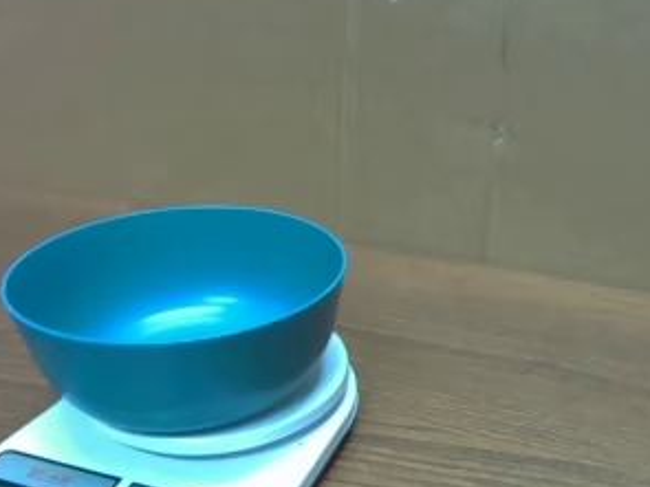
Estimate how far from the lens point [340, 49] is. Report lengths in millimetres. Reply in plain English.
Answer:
The z-distance from the camera to point [340, 49] is 645mm.
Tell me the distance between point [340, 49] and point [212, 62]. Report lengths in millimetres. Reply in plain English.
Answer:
The real-world distance between point [340, 49] and point [212, 62] is approximately 132mm.
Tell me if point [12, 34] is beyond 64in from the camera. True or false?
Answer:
false
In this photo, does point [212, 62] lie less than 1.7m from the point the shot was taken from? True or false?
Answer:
true
